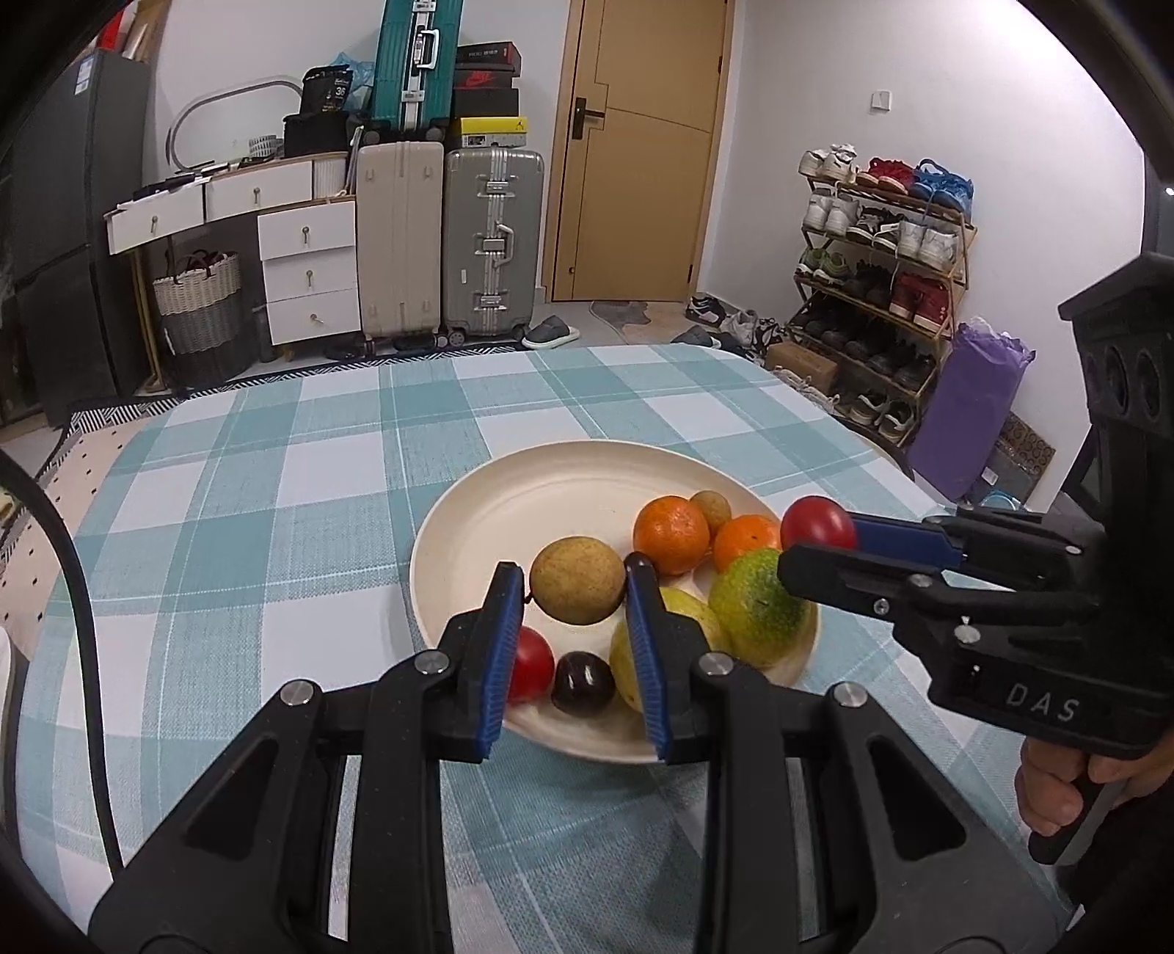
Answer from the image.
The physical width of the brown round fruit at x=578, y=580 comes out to 2.5 cm.
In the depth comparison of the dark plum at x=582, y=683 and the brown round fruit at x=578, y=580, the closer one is the brown round fruit.
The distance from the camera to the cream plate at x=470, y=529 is 23.1 cm.
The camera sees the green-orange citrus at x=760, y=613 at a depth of 16.1 cm.
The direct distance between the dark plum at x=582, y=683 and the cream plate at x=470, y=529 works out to 10.7 cm.
